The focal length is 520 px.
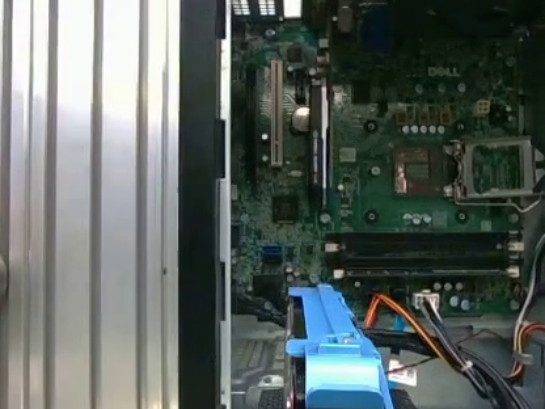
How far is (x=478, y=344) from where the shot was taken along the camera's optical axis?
1.379 feet

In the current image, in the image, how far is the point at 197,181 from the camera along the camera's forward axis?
27.6 cm

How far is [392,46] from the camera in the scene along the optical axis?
1.414 feet

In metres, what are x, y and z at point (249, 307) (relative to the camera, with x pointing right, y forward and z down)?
(-0.017, 0.383, 0.076)

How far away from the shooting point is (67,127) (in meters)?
0.46

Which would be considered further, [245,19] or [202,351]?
[245,19]

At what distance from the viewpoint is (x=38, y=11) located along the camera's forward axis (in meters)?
0.47

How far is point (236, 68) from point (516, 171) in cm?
24.5

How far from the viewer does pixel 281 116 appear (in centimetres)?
41.9

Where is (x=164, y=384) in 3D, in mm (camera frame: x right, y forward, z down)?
(-92, 445, 154)

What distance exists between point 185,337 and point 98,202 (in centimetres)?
22.3

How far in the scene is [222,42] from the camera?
0.28 metres

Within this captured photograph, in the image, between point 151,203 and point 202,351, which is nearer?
point 202,351

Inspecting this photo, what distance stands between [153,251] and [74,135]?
0.402 ft

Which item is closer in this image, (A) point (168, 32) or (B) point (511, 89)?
(B) point (511, 89)

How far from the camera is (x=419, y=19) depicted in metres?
0.36

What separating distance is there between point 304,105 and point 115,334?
9.91 inches
